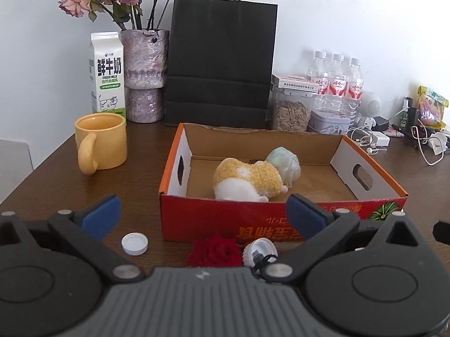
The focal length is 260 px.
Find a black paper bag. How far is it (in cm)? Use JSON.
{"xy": [221, 48], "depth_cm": 59.1}
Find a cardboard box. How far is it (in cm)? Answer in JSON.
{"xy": [339, 175], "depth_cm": 44.7}
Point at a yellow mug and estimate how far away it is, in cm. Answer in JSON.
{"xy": [101, 143], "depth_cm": 40.7}
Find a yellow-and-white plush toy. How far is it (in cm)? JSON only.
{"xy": [236, 181], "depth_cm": 33.0}
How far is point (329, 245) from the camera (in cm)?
6.8
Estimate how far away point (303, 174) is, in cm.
45.4
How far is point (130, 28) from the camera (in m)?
0.590
